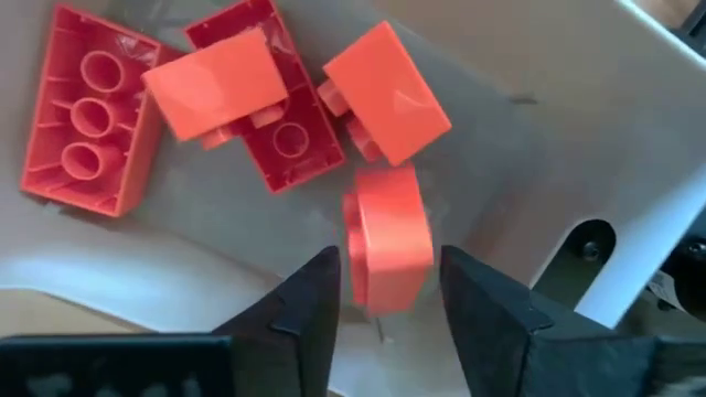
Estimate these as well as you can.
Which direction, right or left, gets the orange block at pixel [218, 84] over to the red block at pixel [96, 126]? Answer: Left.
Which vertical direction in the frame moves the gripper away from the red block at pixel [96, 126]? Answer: Down.
